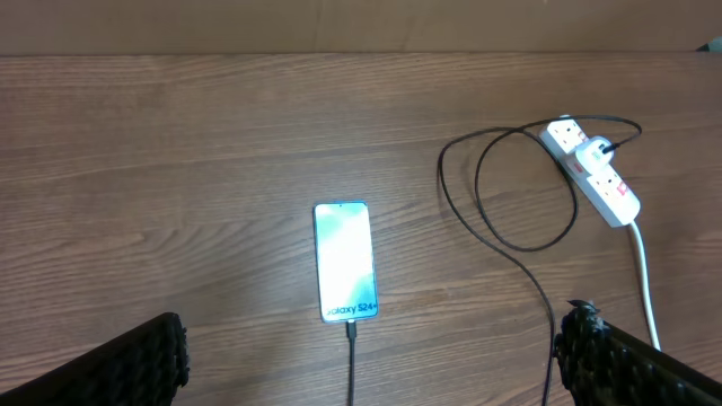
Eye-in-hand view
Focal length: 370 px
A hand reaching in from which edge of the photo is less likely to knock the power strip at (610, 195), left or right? left
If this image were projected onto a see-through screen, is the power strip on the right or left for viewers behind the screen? left
